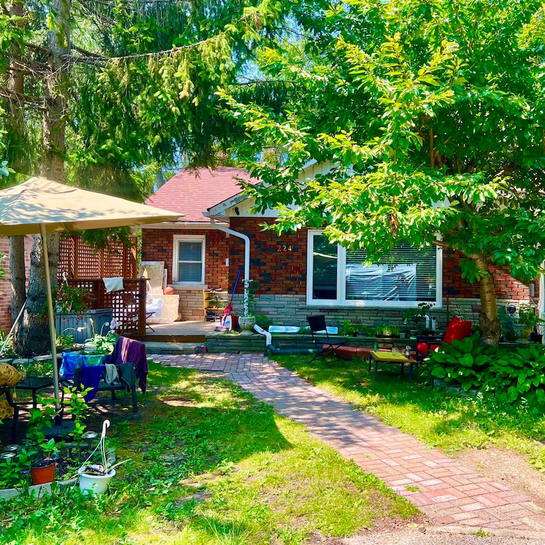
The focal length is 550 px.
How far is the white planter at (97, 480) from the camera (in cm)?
472.3
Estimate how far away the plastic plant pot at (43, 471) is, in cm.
471.5
